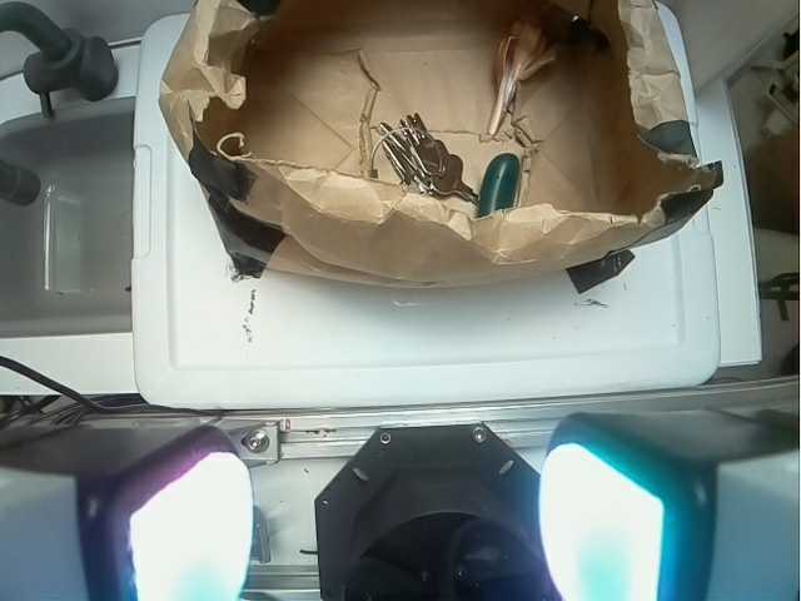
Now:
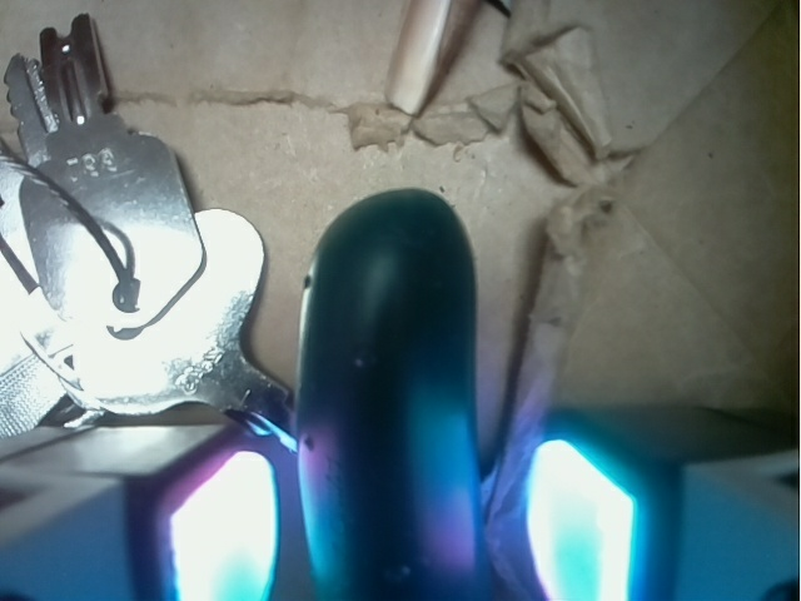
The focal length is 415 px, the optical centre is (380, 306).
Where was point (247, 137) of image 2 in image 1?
[456, 140]
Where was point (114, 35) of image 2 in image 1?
[424, 117]
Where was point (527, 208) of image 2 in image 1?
[518, 153]
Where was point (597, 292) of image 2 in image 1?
[534, 170]
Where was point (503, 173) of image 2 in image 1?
[512, 146]
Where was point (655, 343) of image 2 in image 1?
[549, 181]
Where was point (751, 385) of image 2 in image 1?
[575, 190]
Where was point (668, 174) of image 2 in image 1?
[549, 145]
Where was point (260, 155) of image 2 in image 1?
[459, 144]
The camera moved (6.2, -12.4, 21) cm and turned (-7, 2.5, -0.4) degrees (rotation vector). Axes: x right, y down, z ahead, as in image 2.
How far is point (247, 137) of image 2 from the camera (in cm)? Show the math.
Same point in image 1: (456, 140)
Lens distortion: small
Without the rotation = (456, 140) rotated by (7, -2.5, 0.4) degrees = (443, 80)
Parallax in x = 443 - 247 = 196 px
Pixels from centre = 443 - 380 = 63 px
Depth = (focal length * move right - pixels from centre * move ahead) / parallax = (415 * 6.2 - 63 * 21) / 196 = (2573 - 1323) / 196 = 1250 / 196 = 6.4 cm
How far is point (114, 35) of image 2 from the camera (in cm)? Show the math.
Same point in image 1: (424, 117)
Lens distortion: too large to triangulate
Estimated depth ≈ 6.1 cm
